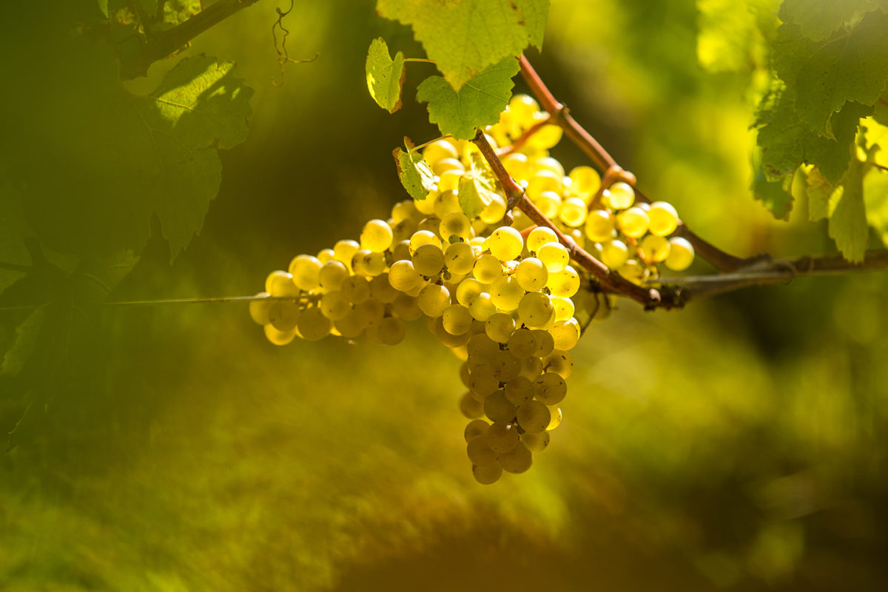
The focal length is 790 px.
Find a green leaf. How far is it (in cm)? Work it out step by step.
Position in the image: (849, 216)
Endpoints: (849, 261), (855, 160)
Size in pixels = √((855 - 849)² + (261 - 160)²) = 101 px
True size ≈ 4.7 cm
Depth = focal length · true size / size in pixels = 790 · 4.7 / 101 = 36.8 cm
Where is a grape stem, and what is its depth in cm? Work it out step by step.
Position in the image: (614, 168)
Endpoints: (519, 63), (732, 271)
Size in pixels = √((732 - 519)² + (271 - 63)²) = 298 px
True size ≈ 14.3 cm
Depth = focal length · true size / size in pixels = 790 · 14.3 / 298 = 37.9 cm
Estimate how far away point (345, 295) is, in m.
0.315
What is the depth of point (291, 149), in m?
0.483
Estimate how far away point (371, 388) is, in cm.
51.6
